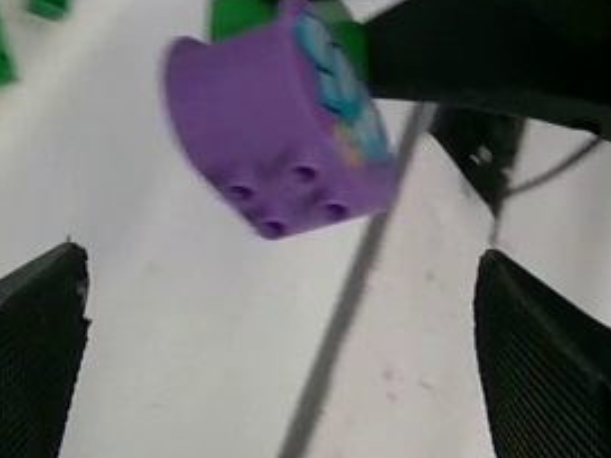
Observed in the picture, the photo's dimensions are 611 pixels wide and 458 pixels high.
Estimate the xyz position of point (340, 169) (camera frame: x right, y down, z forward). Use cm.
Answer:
(0.8, -1.3, 19.7)

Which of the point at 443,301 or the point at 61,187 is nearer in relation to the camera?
the point at 61,187

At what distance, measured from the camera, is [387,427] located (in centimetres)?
49.3

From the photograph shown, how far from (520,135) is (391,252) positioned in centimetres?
20.0

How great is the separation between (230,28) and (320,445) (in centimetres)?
28.4

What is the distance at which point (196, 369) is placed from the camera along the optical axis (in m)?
0.403

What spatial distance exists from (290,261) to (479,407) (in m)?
0.188

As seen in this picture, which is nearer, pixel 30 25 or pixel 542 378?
pixel 542 378

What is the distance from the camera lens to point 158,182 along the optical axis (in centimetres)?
40.4

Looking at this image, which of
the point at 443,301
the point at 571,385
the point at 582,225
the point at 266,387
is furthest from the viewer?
the point at 582,225

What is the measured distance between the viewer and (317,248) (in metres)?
0.480

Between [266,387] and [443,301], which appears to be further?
[443,301]

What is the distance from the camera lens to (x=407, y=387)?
514 millimetres

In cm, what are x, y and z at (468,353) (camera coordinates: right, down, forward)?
(10.4, 7.9, 56.8)

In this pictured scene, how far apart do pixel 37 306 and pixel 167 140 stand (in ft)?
0.956

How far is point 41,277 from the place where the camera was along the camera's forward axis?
12.9cm

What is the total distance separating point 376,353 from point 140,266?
0.534 ft

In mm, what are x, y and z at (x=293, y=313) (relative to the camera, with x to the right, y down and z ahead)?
(-6, 43, 458)

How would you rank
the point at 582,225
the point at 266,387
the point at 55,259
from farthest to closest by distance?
the point at 582,225, the point at 266,387, the point at 55,259

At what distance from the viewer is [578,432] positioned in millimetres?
93

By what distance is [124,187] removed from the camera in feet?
1.278

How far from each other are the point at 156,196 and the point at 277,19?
0.221 metres

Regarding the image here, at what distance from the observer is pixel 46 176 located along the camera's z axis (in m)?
0.361
